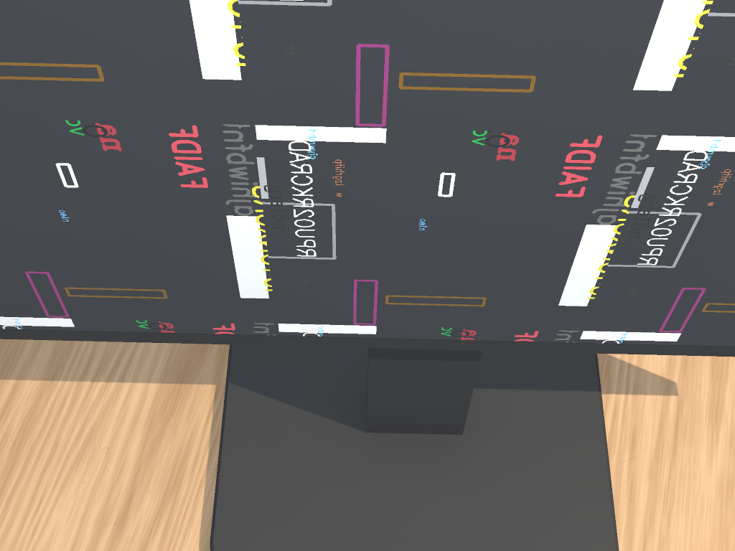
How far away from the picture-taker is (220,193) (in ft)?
1.244

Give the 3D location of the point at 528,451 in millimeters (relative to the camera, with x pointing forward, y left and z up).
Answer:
(584, -91, -99)

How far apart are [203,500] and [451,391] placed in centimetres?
15.4

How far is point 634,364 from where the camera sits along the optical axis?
0.626 meters

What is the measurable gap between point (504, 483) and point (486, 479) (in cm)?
1.0

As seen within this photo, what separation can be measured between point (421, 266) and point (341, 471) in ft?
0.646

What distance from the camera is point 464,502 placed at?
56.8 centimetres

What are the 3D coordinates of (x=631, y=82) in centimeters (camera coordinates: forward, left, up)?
(32.5, -8.3, 6.1)

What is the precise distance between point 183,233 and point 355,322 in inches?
3.75

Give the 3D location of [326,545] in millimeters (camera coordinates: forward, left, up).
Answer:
(554, 22, -145)

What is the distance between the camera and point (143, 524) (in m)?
0.569

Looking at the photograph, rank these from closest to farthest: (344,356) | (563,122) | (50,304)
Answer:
1. (563,122)
2. (50,304)
3. (344,356)

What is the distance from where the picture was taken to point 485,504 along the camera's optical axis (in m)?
0.568

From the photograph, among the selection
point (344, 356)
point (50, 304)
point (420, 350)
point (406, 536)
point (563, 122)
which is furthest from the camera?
point (344, 356)

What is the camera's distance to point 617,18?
302mm

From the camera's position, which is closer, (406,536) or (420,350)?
(420,350)

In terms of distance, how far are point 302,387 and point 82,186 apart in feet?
0.835

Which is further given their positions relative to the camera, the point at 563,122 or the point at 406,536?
the point at 406,536

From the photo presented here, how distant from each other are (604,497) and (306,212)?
11.01 inches

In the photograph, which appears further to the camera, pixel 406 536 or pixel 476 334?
pixel 406 536

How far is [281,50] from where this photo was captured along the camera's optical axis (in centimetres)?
31.6

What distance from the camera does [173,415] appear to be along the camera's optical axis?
23.75 inches

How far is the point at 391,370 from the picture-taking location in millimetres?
522
